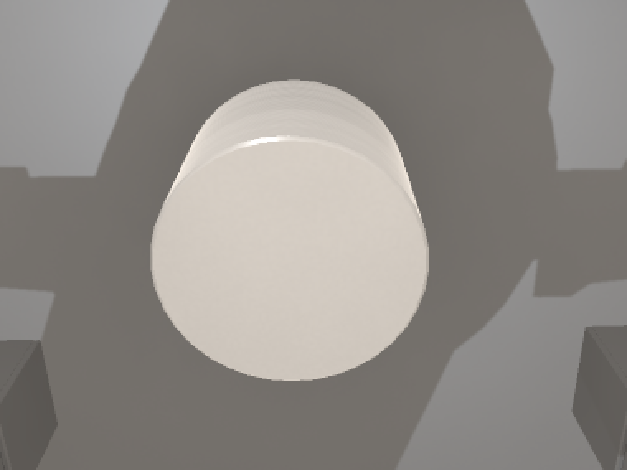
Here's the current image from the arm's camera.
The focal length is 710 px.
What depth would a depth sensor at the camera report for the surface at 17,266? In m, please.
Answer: 0.137 metres
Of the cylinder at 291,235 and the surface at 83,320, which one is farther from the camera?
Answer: The surface at 83,320
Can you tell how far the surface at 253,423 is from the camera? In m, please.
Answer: 0.154 metres
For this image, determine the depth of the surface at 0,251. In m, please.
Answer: 0.135 metres
